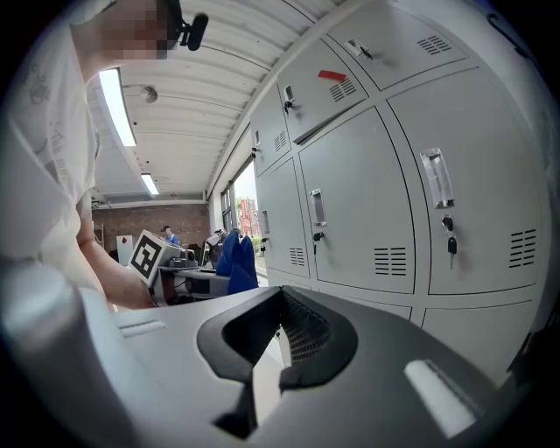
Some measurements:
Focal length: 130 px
- estimated 3D distance, the surface at (x=401, y=246) to the surface at (x=374, y=210): 94 mm.
- the surface at (x=374, y=210) depth: 251 mm.
- the surface at (x=335, y=234) depth estimate: 333 mm.
- camera range to the surface at (x=401, y=246): 209 mm.
- the surface at (x=379, y=269) z-depth: 245 mm.
- the surface at (x=360, y=183) camera range: 268 mm.
- closer to viewer the surface at (x=293, y=141) vs the surface at (x=163, y=199): The surface at (x=293, y=141).
